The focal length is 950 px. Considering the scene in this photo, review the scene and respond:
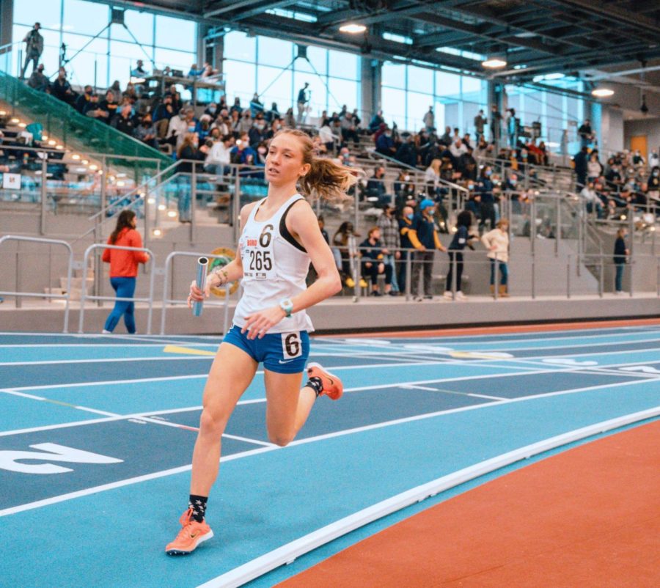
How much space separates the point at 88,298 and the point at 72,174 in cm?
308

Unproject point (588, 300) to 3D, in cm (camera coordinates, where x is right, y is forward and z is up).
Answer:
(650, 2384, -18)

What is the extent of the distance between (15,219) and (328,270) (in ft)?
42.2

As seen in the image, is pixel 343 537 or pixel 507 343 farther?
pixel 507 343

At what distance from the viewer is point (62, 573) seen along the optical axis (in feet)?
13.3

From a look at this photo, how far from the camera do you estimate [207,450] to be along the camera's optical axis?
4.50 m

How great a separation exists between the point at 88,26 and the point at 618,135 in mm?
28604

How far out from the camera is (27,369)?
9.90 metres

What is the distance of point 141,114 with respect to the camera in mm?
23578

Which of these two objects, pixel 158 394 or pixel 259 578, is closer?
pixel 259 578

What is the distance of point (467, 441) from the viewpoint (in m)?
7.32

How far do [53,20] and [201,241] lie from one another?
61.5ft

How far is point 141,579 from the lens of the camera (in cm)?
404

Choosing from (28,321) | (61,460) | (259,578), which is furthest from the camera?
(28,321)

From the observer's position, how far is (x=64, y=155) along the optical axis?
56.3 ft

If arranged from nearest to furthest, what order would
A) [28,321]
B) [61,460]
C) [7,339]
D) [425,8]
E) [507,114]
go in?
[61,460]
[7,339]
[28,321]
[425,8]
[507,114]

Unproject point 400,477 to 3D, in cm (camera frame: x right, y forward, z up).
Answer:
(45, 607, -118)

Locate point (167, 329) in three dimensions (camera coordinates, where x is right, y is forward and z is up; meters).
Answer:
(-2.81, 16.38, -0.61)

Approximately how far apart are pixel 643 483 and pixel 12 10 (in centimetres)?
3055

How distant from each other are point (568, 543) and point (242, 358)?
188cm

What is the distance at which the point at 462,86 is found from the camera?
148 ft

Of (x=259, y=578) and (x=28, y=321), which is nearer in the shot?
(x=259, y=578)

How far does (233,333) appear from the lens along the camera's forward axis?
4770 millimetres
